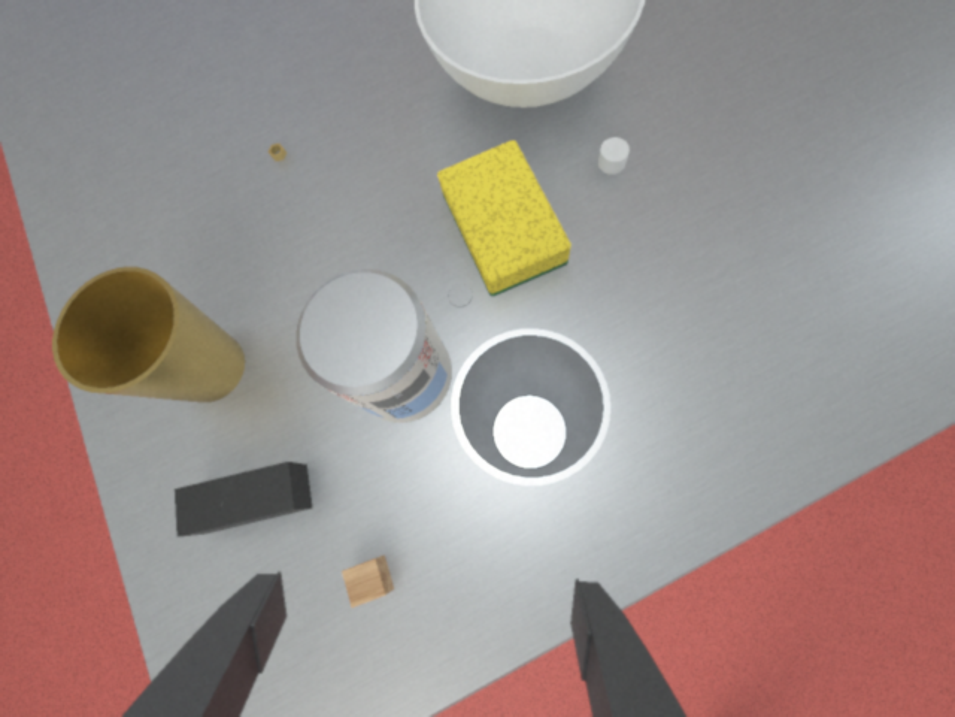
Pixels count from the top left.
Prompt: How much space is there between your fingertips and the cup at (136,333) (cm)?
Response: 34.3

Prompt: By how much should the gripper move forward to bring its tips level with the block at (242,499) (cm)?
Response: 19.4

Prompt: What's the distance to the cap at (614,156) from the camera position (cm)?
Response: 40.0

